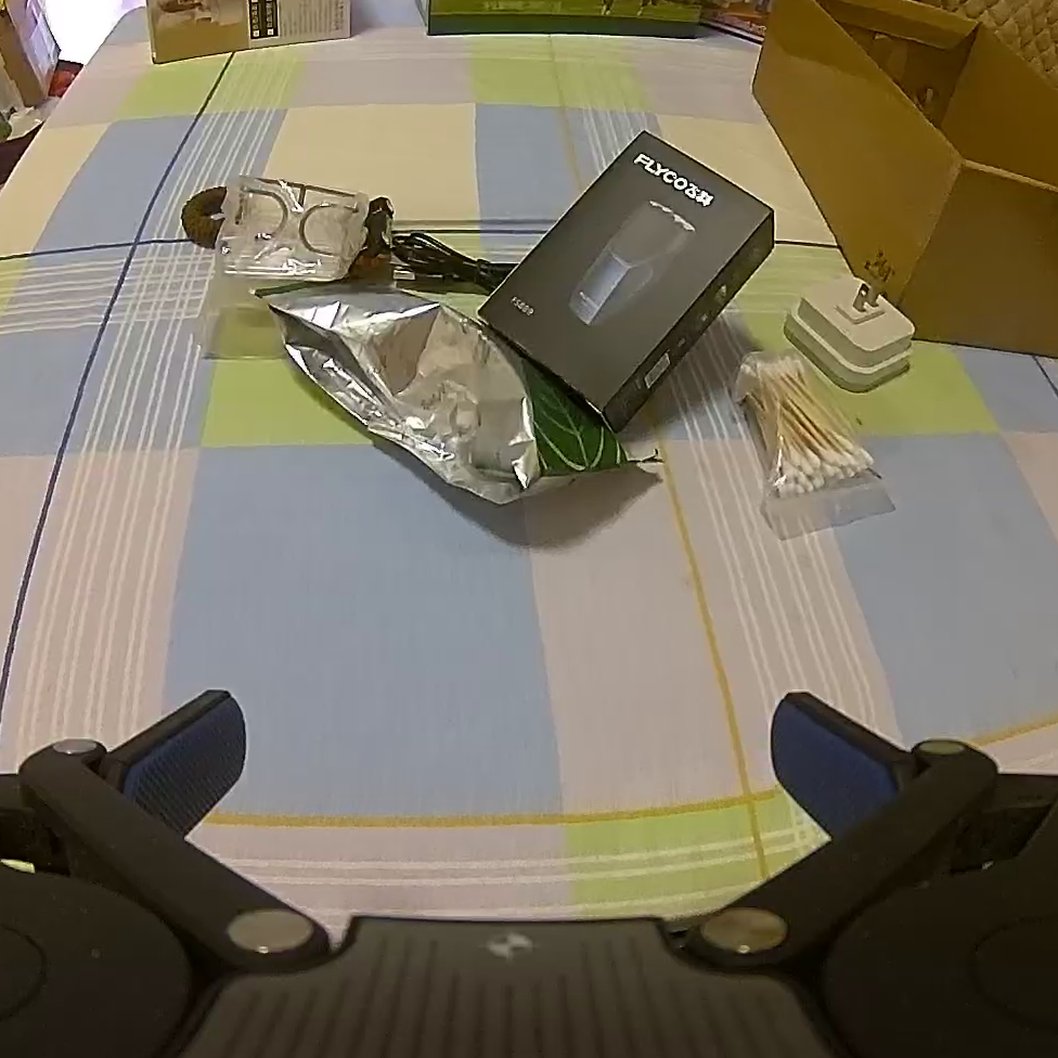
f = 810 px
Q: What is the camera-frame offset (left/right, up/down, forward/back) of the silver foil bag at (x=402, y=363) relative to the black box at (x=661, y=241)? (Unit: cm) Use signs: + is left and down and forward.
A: 11.8, 5.7, 0.5
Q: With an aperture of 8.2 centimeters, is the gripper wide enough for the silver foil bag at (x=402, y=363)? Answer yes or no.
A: Yes.
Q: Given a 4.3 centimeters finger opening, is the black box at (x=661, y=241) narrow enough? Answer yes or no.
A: No.
